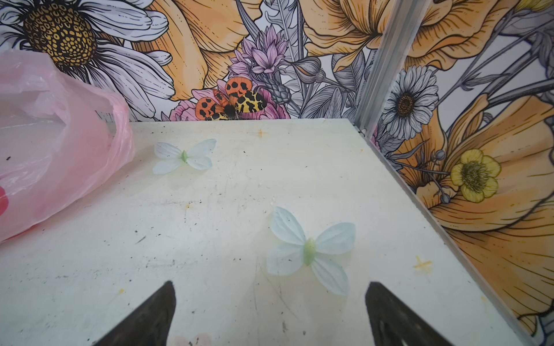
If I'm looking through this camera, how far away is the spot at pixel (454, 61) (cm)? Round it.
~28 cm
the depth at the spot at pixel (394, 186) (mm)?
~294 mm
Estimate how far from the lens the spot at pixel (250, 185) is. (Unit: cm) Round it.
~28 cm
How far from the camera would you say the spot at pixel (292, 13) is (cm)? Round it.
~33 cm
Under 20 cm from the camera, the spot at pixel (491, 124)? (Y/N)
N
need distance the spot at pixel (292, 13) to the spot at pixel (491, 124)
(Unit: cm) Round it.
~32 cm
